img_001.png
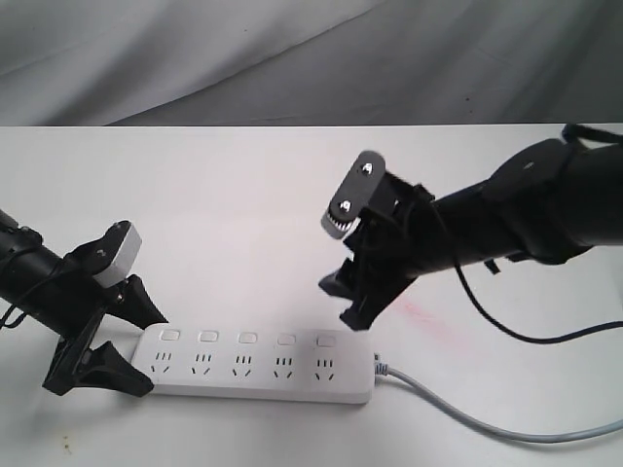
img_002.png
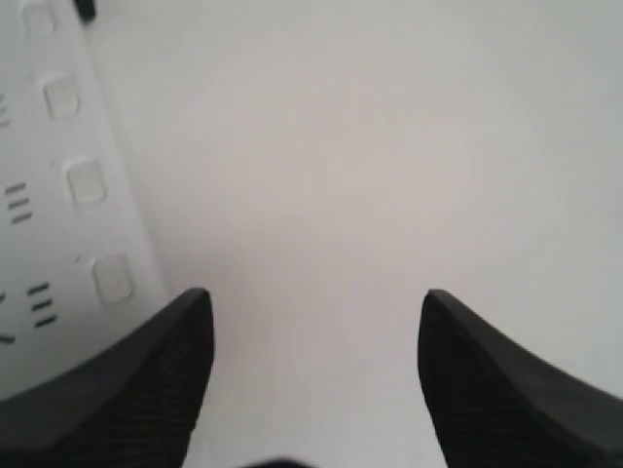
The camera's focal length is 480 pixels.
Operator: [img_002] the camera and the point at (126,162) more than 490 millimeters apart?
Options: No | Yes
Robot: No
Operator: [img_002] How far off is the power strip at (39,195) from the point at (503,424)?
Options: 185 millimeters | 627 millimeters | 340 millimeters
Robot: 185 millimeters
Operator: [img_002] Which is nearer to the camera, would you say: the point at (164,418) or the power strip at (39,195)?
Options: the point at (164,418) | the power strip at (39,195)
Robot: the point at (164,418)
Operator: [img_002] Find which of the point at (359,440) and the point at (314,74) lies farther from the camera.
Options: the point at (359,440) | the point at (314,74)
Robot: the point at (314,74)
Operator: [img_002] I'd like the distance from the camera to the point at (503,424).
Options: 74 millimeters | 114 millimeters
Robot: 74 millimeters
